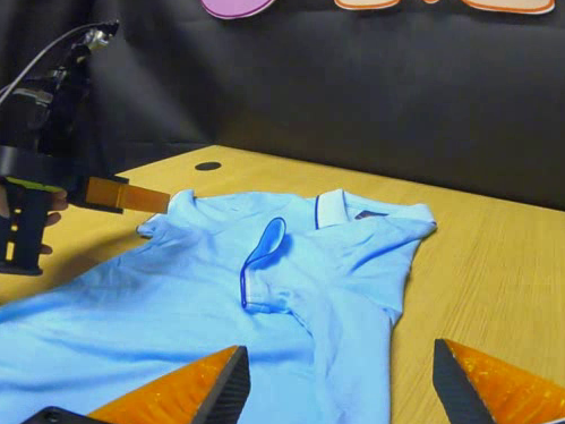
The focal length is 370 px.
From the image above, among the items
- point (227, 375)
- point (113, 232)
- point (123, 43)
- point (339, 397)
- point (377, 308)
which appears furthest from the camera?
point (123, 43)

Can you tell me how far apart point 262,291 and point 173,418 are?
0.233m

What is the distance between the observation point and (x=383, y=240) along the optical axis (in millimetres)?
398

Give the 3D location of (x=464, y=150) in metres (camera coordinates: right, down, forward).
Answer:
(0.294, -0.113, 0.526)

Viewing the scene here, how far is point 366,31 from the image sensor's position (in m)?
0.519

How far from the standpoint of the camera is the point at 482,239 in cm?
40.2

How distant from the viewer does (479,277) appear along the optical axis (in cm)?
33.4

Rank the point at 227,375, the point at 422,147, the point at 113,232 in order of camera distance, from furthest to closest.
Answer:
the point at 422,147, the point at 113,232, the point at 227,375

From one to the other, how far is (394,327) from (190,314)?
180 mm

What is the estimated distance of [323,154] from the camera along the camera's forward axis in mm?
691

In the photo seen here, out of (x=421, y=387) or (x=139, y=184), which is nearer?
(x=421, y=387)

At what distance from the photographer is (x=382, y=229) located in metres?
0.423

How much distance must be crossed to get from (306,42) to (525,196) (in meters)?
0.493

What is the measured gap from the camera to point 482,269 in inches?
13.65

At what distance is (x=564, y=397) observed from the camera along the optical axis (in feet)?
0.234

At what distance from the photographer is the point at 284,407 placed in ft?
0.710

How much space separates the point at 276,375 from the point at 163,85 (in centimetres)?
83.0

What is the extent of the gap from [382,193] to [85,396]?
515 millimetres

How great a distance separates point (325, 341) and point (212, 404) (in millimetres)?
178

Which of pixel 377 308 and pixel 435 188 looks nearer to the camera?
pixel 377 308

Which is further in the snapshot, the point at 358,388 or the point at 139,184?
the point at 139,184

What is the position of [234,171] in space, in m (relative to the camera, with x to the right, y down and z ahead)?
(-0.092, -0.086, 0.684)

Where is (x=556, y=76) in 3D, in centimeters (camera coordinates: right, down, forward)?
(39.4, -22.6, 38.2)
